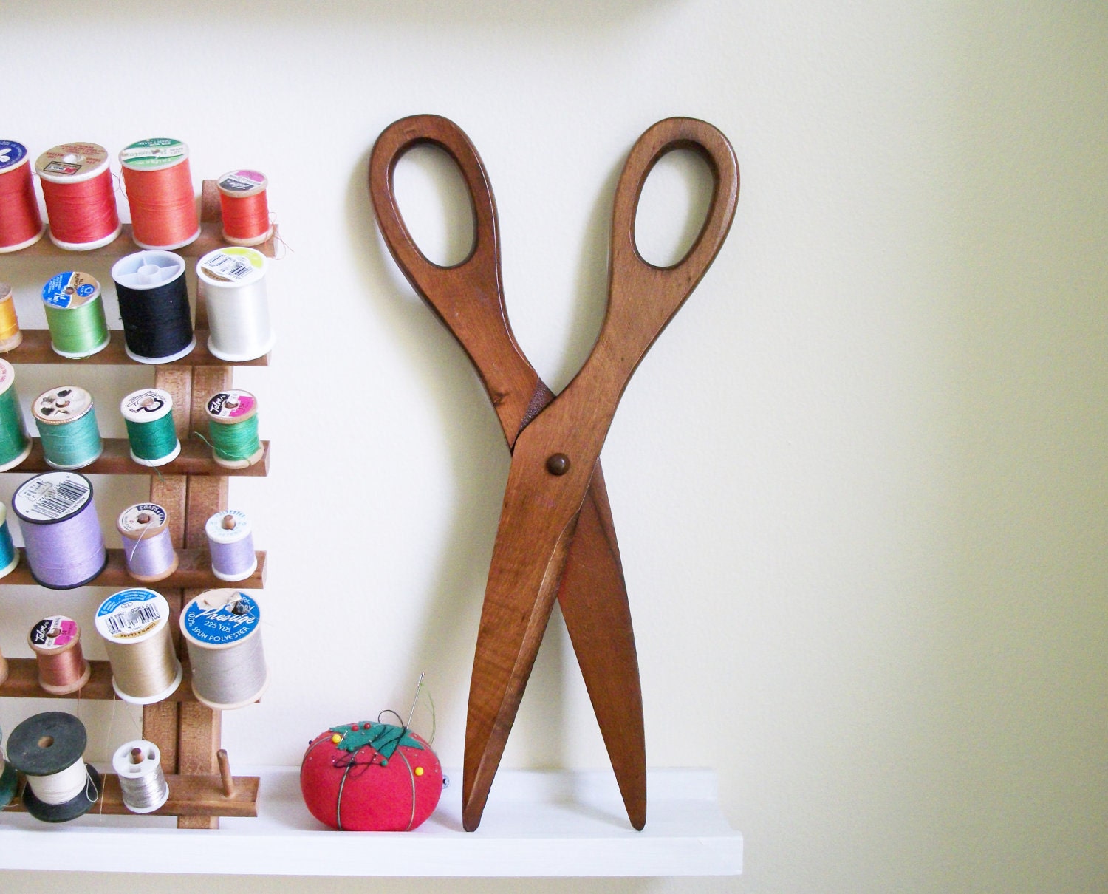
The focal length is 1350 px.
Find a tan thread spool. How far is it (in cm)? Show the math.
Position in the image: (139, 645)
Edge pixels: (125, 589), (152, 703)
Size in the image = √((152 - 125)² + (703 - 589)²) = 117 px
Actual size ≈ 5.5 cm
Depth = focal length · actual size / size in the image = 1350 · 5.5 / 117 = 63.5 cm
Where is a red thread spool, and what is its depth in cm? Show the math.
Position in the image: (159, 194)
Edge pixels: (150, 140), (170, 250)
Size in the image = √((170 - 150)² + (250 - 140)²) = 112 px
Actual size ≈ 5.0 cm
Depth = focal length · actual size / size in the image = 1350 · 5.0 / 112 = 60.3 cm
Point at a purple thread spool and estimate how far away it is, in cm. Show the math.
Position in the image: (60, 530)
Edge pixels: (46, 472), (74, 586)
Size in the image = √((74 - 46)² + (586 - 472)²) = 117 px
Actual size ≈ 5.4 cm
Depth = focal length · actual size / size in the image = 1350 · 5.4 / 117 = 62.3 cm
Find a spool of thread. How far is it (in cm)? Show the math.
Position in the image: (225, 648)
Edge pixels: (215, 589), (235, 707)
Size in the image = √((235 - 215)² + (707 - 589)²) = 120 px
Actual size ≈ 5.7 cm
Depth = focal length · actual size / size in the image = 1350 · 5.7 / 120 = 64.1 cm
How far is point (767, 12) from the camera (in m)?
0.631
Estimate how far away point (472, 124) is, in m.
0.640
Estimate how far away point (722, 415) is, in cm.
68.0
